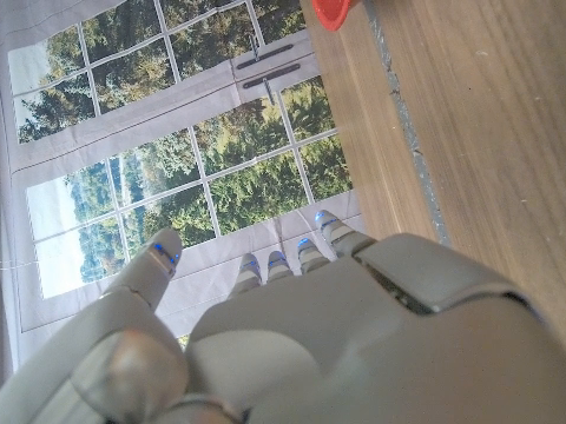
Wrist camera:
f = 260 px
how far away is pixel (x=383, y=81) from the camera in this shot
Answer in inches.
11.4 inches
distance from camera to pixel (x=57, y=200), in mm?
555 millimeters
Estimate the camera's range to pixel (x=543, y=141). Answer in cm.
14.0 centimeters
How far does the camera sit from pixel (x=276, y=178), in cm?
53.5 centimeters
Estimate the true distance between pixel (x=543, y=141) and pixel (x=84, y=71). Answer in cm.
79.8 centimeters
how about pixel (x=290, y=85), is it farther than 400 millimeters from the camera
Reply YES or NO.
YES
